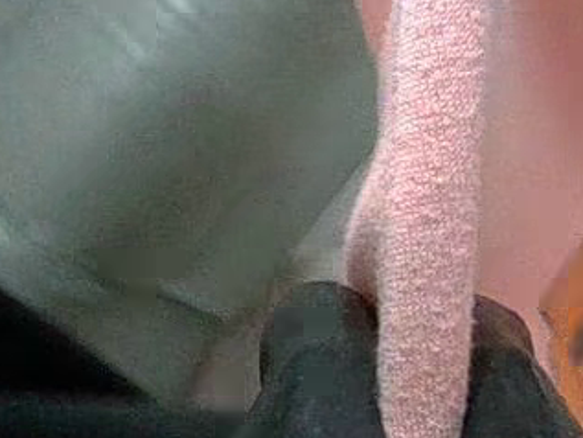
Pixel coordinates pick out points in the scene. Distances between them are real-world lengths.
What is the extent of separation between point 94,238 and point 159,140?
3.69 inches

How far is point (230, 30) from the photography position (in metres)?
0.60

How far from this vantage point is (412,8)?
6.8cm

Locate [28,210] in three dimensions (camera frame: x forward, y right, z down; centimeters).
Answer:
(59.0, -20.3, -0.6)

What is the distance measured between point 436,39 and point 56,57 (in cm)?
60.7

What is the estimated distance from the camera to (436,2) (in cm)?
6.8

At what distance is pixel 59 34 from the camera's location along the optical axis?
0.64 m

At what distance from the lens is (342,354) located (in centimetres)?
6.9

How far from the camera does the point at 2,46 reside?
68.6 centimetres

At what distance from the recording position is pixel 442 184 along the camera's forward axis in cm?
6.4

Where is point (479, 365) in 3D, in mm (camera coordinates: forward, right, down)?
(67, 17, 14)

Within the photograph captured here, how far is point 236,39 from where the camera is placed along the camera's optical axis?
1.995 ft

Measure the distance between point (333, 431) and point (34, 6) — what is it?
2.305 ft

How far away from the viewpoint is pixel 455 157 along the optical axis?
65mm

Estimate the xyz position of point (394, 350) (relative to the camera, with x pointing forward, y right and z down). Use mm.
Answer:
(64, 9, 11)
